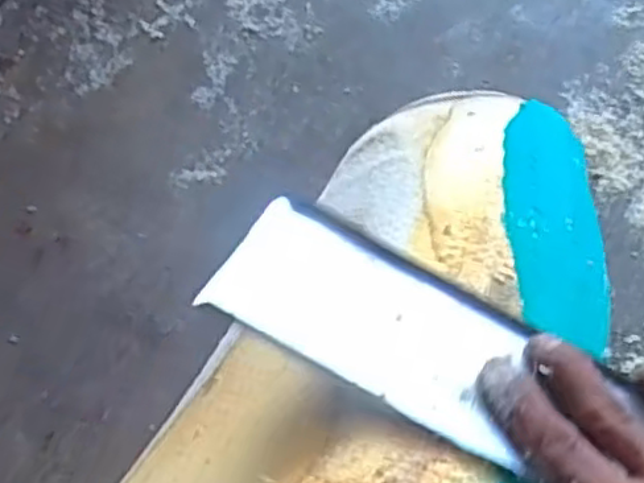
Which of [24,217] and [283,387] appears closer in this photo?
[283,387]

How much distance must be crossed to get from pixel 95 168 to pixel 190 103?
4.02 inches

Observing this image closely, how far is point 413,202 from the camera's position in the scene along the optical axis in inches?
18.61

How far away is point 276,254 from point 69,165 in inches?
18.94

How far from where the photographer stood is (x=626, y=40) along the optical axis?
2.493ft

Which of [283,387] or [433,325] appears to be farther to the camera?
[283,387]

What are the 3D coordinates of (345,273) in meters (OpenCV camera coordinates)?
(0.011, 0.014, 0.375)

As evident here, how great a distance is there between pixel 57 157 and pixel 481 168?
453 millimetres

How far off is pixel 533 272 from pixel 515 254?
1.5cm

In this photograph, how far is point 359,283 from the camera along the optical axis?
0.375 meters

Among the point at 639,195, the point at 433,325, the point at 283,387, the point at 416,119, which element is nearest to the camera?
the point at 433,325

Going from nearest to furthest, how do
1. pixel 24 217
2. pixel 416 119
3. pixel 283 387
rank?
pixel 283 387 → pixel 416 119 → pixel 24 217

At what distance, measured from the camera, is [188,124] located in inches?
31.25

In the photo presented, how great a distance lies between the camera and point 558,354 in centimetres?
36.0

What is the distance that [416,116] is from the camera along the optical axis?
0.559 meters

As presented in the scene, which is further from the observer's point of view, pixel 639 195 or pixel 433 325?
pixel 639 195

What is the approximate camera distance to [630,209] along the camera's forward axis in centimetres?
67.8

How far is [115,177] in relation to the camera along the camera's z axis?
0.780 metres

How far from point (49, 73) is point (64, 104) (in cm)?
4.8

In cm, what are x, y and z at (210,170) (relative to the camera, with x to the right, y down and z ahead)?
(-9.6, -6.3, 76.7)

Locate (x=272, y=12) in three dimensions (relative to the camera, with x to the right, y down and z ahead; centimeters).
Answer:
(-4.7, -22.9, 84.7)

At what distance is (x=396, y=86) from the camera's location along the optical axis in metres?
0.781

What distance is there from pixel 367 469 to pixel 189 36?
61.7cm
